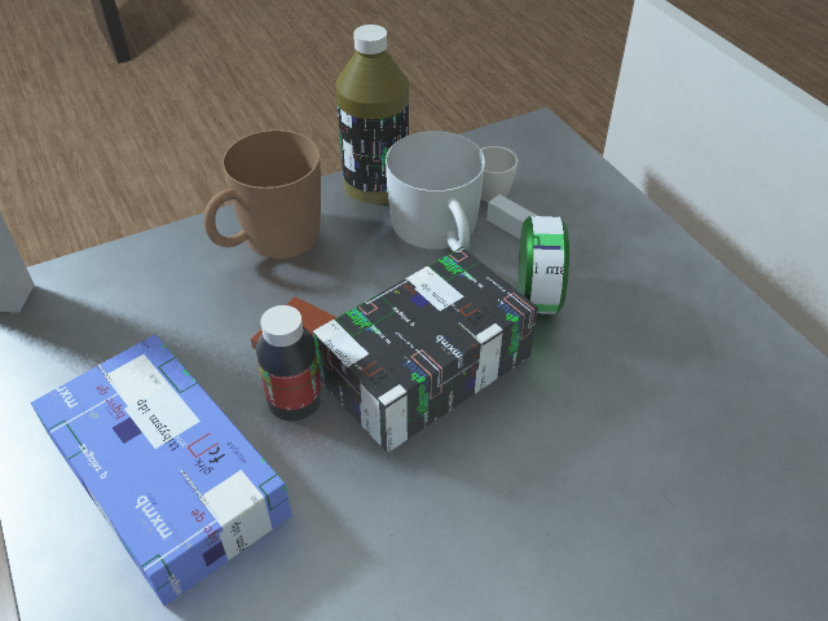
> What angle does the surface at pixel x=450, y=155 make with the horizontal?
88°
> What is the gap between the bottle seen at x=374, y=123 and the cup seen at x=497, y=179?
65 millimeters
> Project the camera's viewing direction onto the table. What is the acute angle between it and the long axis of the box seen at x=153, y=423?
41°
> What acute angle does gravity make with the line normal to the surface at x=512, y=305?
0°
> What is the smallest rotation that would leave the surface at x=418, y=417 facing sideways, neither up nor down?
0°
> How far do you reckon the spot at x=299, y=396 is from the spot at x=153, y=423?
110 millimeters
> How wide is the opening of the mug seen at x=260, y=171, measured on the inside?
85 millimeters
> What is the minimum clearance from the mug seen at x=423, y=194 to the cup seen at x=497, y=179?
8 millimeters
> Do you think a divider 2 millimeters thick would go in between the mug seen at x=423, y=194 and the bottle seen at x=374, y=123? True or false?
True
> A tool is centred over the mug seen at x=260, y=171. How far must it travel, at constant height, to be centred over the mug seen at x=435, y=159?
151 millimeters
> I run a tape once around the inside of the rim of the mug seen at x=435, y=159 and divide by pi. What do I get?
91 millimeters
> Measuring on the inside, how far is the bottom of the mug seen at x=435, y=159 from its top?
70 millimeters
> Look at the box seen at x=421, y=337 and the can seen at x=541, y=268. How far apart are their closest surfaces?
15 millimeters
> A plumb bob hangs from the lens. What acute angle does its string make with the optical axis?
43°
